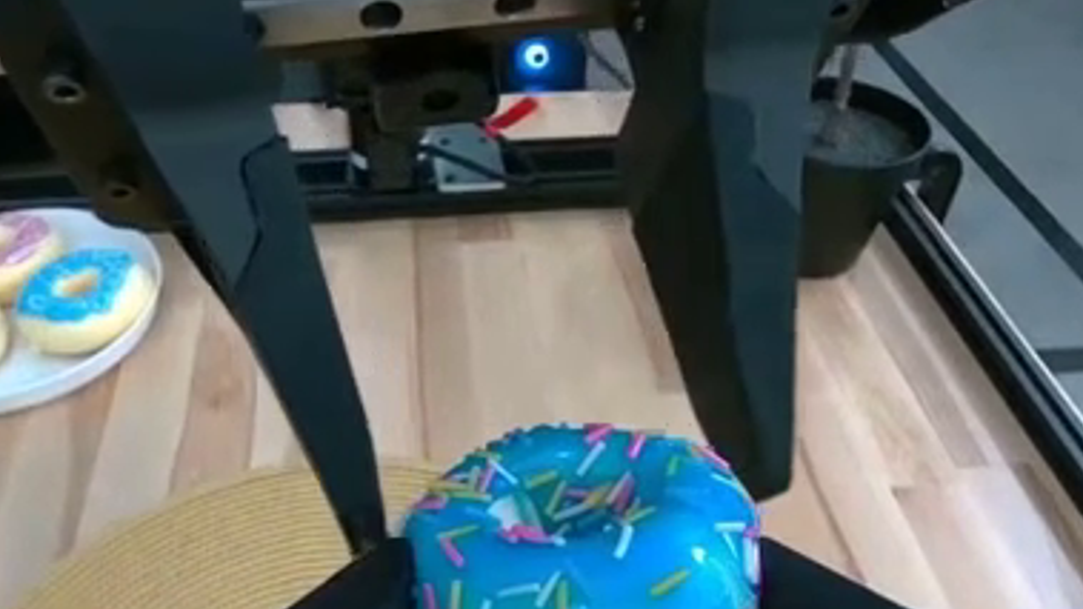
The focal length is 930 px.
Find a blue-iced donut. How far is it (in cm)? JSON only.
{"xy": [652, 593], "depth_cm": 8.6}
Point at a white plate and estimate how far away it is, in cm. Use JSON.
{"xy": [35, 375], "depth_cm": 55.3}
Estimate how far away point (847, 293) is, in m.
0.633
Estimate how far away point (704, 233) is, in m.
0.121
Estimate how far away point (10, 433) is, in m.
0.534
